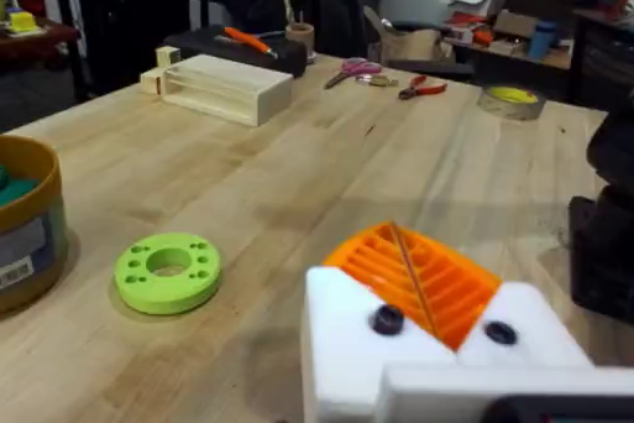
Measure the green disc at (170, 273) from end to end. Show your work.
Real size ≈ 8.5 cm
Edges: (115, 273), (219, 273)
Apparent size = 219 - 115 = 104 px
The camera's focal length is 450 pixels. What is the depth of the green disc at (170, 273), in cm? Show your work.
Distance from the camera = focal length * real size / apparent size = 450 * 8.5 / 104 = 36.8 cm
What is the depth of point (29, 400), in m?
0.296
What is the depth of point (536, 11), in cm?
191.4
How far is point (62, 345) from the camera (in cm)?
33.3
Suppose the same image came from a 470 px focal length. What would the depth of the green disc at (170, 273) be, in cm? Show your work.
Distance from the camera = focal length * real size / apparent size = 470 * 8.5 / 104 = 38.4 cm
